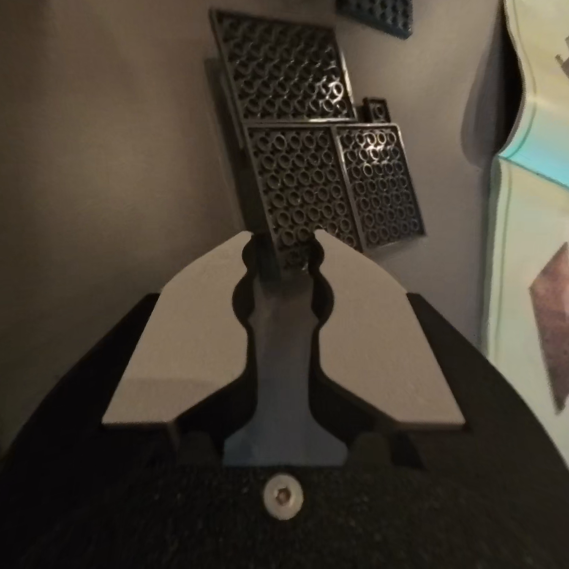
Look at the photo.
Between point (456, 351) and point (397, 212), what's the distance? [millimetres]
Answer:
About 114 millimetres.
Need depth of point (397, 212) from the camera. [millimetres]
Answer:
About 177 millimetres.
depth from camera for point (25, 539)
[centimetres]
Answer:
About 5.2 centimetres.
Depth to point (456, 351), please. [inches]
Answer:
About 3.1 inches.
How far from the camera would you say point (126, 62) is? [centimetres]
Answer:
About 13.4 centimetres.
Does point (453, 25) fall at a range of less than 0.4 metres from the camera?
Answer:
Yes.
